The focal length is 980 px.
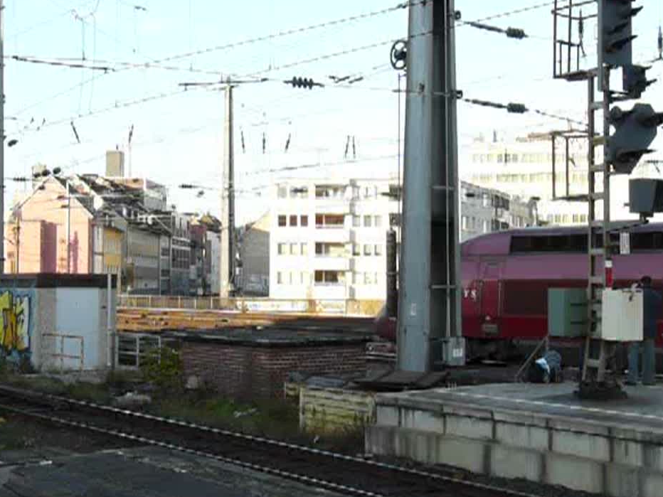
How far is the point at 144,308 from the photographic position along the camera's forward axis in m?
54.8

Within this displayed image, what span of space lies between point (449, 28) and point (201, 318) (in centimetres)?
2969

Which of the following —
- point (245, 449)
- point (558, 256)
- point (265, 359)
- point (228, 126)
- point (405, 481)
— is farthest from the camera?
point (228, 126)

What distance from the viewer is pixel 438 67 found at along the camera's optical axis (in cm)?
1603

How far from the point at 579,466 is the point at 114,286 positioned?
20.1 metres

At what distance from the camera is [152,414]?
56.4 feet

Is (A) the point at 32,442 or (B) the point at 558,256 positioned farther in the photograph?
(B) the point at 558,256

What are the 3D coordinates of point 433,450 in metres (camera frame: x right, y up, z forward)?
(1.21, -2.40, 11.62)

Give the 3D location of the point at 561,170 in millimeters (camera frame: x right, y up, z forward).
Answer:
(16705, 5629, 70792)

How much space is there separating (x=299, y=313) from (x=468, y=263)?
24060 mm

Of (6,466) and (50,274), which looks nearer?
(6,466)

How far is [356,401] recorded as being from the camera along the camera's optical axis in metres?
13.9

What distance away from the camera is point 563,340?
2234 cm

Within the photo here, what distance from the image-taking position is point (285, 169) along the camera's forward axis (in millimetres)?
52018

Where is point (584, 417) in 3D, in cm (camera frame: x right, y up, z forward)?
(265, -178, 1023)

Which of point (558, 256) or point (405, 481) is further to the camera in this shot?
point (558, 256)

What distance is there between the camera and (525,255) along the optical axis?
23729 millimetres

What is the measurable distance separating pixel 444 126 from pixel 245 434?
5943mm

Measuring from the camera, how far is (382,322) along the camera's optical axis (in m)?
28.0

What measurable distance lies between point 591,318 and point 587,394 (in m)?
1.04

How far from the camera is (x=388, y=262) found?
62.7 feet

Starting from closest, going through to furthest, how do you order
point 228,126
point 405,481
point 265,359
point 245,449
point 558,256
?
point 405,481 < point 245,449 < point 265,359 < point 558,256 < point 228,126

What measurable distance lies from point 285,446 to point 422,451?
7.01ft
